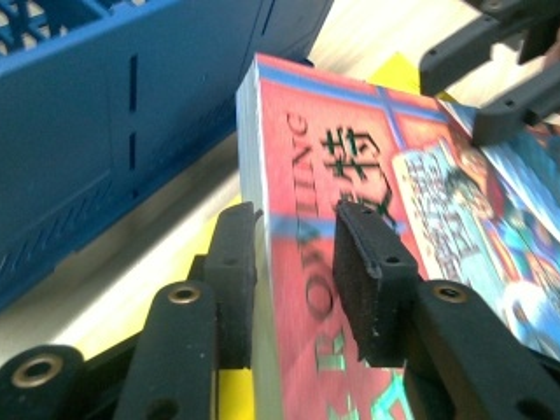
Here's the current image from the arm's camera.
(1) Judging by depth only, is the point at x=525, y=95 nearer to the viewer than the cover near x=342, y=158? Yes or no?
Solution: No
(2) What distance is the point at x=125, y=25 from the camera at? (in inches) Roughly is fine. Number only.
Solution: 4
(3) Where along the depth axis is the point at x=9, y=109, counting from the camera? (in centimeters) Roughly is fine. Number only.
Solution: 9
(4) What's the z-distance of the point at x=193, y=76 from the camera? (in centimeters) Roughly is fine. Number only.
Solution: 15
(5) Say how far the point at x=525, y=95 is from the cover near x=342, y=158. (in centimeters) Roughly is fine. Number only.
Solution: 8
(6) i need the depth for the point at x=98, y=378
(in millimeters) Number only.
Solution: 61
